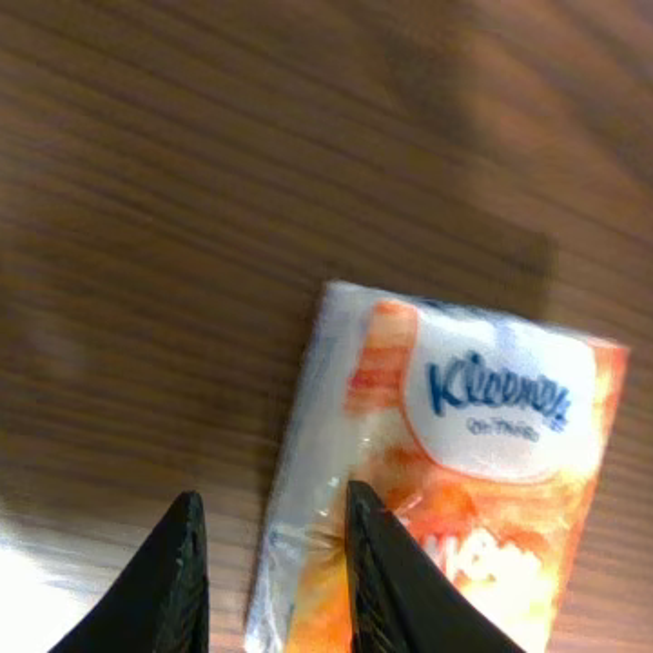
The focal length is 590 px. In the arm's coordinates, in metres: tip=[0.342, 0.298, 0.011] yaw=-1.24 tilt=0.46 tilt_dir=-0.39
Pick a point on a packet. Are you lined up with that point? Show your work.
Packet: pixel (456, 405)
Where the gripper would land: (232, 497)
Offset right in the image ~ 0.038 m
Offset up in the image ~ 0.020 m
Image right, in the arm's axes = (cos(yaw), sin(yaw)) = (cos(-1.24), sin(-1.24)) = (0.325, -0.946)
Image up, in the arm's axes = (-sin(yaw), cos(yaw)) = (0.946, 0.325)
Move = offset right * image right + offset up * image up = 0.038 * (0.325, -0.946) + 0.020 * (0.946, 0.325) = (0.031, -0.029) m
Target = tip + move = (0.342, 0.298) + (0.031, -0.029) = (0.373, 0.269) m
Length of the move = sqrt(0.031**2 + (-0.029)**2) = 0.042 m
Lined up (within 0.02 m)? 0.042 >= 0.02, so no
